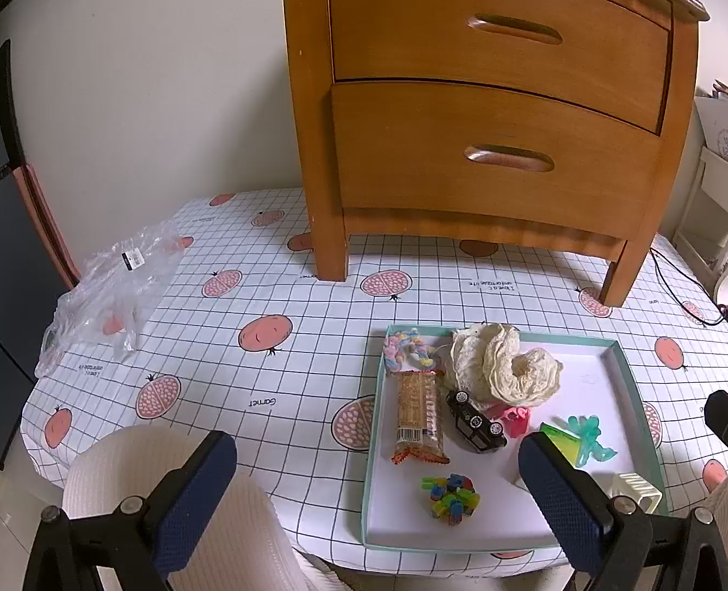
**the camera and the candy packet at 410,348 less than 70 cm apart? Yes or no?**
yes

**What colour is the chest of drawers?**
Brown.

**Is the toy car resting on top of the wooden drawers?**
No, it isn't.

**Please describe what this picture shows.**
A tray of small items, including a toy car and a wrapped snack bar, sits on a grid-patterned cloth with fruit pictures, in front of a wooden chest of drawers, with dark gripper parts at the bottom edge.

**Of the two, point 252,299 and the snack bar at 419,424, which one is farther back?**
point 252,299

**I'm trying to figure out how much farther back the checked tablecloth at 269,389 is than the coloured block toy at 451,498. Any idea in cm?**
9.8 cm

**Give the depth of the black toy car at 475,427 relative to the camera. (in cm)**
26.6 cm

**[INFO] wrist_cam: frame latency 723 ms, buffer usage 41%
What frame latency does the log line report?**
723 ms

